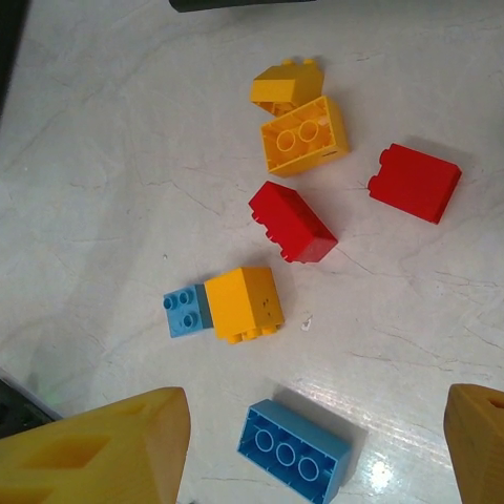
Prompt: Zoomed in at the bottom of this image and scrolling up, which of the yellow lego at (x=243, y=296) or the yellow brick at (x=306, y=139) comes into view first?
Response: the yellow lego

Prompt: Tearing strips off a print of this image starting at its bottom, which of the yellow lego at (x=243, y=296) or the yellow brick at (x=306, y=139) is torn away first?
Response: the yellow lego

